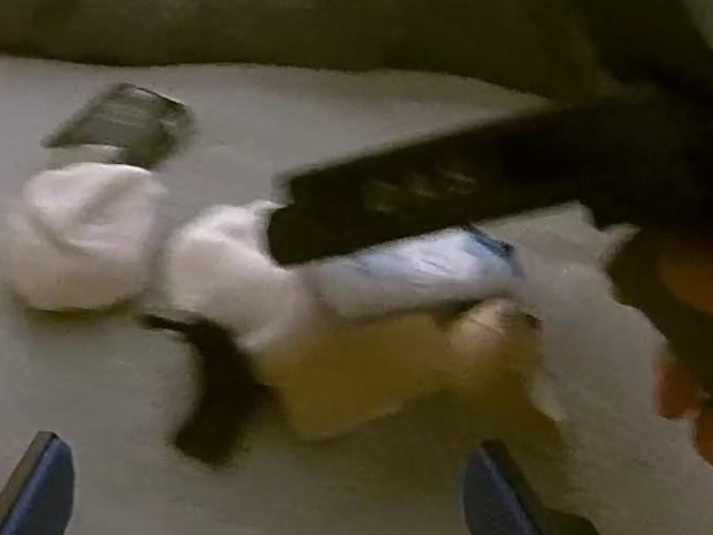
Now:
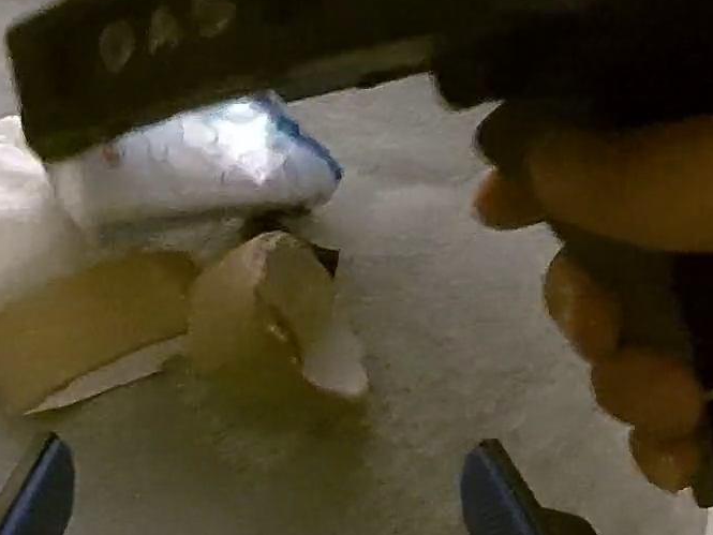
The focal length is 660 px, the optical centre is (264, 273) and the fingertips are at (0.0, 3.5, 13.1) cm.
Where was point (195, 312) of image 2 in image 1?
[443, 360]
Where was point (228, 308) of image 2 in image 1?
[464, 359]
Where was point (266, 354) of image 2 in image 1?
[493, 393]
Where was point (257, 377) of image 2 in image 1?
[488, 411]
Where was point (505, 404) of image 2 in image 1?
[660, 433]
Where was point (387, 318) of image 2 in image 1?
[574, 366]
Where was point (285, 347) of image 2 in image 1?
[508, 387]
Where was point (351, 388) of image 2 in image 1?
[557, 417]
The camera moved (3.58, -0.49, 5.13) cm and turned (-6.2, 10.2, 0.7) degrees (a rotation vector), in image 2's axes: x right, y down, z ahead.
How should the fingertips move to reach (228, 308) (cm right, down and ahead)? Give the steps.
Match in image 1: (464, 359)
Lens distortion: too large to triangulate
Depth by eye ~ 13.8 cm
Right of the camera = (x - centre x) * depth / focal length = (228 - 264) * 13.8 / 660 = -0.8 cm
Down from the camera = (y - centre y) * depth / focal length = (308 - 273) * 13.8 / 660 = 0.7 cm
From the fingertips = (right, down, depth) - fingertips = (-0.8, 0.7, 13.8) - (0.0, 3.5, 13.1) = (-0.8, -2.8, 0.7) cm
Between the fingers? no
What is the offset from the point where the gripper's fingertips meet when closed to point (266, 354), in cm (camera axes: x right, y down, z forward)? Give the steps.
Match in image 1: (493, 393)
Lens distortion: too large to triangulate
Depth by eye ~ 13.4 cm
Right of the camera = (x - centre x) * depth / focal length = (266 - 264) * 13.4 / 660 = 0.0 cm
Down from the camera = (y - centre y) * depth / focal length = (354 - 273) * 13.4 / 660 = 1.6 cm
From the fingertips = (right, down, depth) - fingertips = (0.0, 1.6, 13.4) - (0.0, 3.5, 13.1) = (0.0, -1.9, 0.3) cm
Between the fingers? maybe
